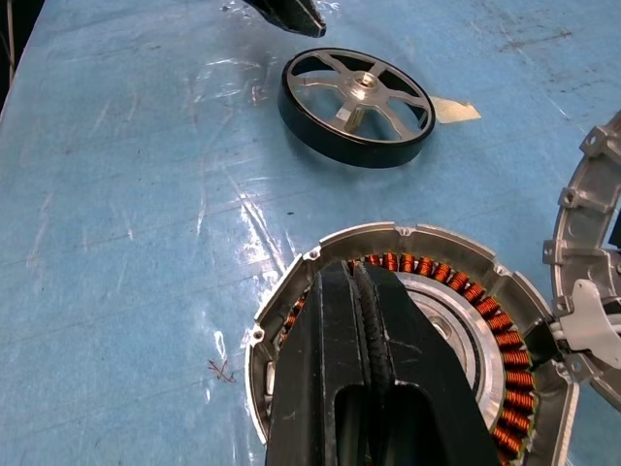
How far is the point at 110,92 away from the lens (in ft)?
0.885

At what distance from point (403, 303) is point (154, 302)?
0.426ft

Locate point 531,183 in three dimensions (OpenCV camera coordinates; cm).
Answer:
(11.4, -2.5, 19.2)

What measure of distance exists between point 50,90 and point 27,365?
0.211 m

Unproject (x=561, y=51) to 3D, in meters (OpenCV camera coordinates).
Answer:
(0.179, -0.128, 0.266)

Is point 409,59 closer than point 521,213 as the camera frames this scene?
No

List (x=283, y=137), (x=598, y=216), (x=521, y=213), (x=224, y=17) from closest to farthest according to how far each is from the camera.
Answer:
(x=598, y=216), (x=521, y=213), (x=283, y=137), (x=224, y=17)

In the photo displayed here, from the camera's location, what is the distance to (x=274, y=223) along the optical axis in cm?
19.0

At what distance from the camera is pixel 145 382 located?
5.98 inches

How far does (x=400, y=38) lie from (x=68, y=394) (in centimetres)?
30.2

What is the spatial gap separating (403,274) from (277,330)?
0.048 m

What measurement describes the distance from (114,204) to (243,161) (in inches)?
2.87

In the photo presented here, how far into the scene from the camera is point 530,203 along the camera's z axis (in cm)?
18.4

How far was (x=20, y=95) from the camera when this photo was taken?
0.279 meters

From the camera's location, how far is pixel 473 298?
12.9 cm

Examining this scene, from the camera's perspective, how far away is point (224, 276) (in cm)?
17.6

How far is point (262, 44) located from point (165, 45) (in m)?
0.079

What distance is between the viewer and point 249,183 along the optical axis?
0.682 ft

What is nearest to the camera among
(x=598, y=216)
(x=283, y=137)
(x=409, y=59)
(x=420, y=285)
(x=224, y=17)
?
(x=598, y=216)

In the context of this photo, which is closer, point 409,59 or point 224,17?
point 409,59

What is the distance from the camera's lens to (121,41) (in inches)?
12.37

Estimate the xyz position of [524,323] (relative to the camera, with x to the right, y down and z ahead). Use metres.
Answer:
(0.072, 0.029, 0.125)
